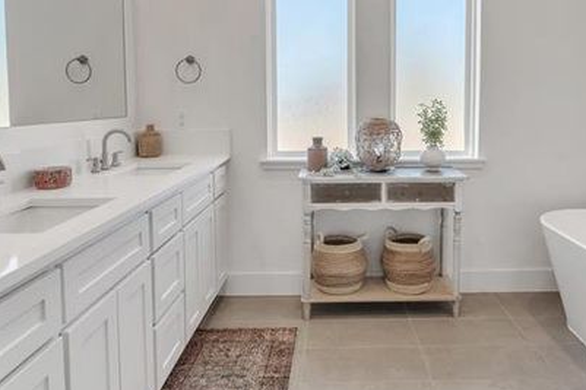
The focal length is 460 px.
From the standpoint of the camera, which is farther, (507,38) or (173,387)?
(507,38)

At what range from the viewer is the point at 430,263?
280cm

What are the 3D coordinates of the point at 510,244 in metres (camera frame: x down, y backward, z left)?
(0.31, -3.01, -1.48)

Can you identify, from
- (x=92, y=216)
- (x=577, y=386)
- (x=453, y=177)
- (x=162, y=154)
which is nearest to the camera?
(x=92, y=216)

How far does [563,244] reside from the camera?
228 cm

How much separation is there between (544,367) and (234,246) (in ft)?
6.21

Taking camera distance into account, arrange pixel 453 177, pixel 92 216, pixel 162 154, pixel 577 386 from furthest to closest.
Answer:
pixel 162 154 > pixel 453 177 > pixel 577 386 > pixel 92 216

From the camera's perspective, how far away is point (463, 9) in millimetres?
2789

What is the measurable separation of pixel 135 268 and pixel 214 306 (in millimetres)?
1328

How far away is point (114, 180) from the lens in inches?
88.9

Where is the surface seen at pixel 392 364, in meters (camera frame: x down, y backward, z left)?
(0.80, -2.36, -0.51)

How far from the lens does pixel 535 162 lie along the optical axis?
288 centimetres

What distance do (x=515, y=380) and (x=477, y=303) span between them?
81 cm

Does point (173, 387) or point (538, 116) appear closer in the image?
point (173, 387)

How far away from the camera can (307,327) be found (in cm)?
276

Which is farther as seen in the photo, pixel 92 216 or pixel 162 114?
pixel 162 114

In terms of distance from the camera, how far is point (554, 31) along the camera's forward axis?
269 cm

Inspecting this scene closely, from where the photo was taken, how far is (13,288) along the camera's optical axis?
1178 millimetres

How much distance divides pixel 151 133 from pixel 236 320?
48.1 inches

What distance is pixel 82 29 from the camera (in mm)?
2363

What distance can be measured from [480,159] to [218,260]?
5.77ft

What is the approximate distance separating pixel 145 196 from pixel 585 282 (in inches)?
81.2

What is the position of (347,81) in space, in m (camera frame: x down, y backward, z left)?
(-0.77, -2.95, -0.38)
